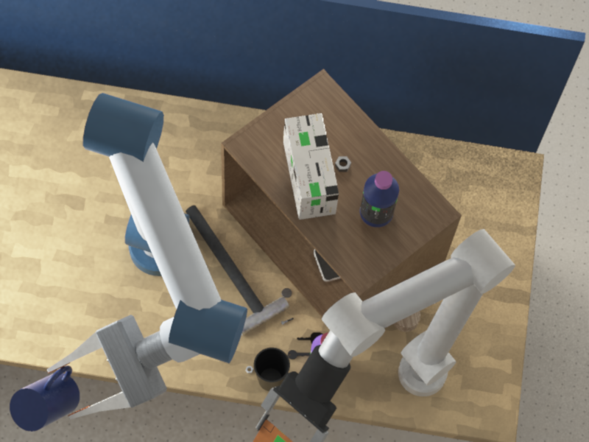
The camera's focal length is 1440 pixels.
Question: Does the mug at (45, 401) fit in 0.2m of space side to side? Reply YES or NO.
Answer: YES

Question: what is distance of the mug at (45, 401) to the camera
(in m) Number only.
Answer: 2.4

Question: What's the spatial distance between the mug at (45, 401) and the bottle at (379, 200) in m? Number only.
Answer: 0.7

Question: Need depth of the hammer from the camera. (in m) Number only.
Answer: 2.9

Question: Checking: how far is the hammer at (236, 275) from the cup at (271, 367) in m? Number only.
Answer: 0.2

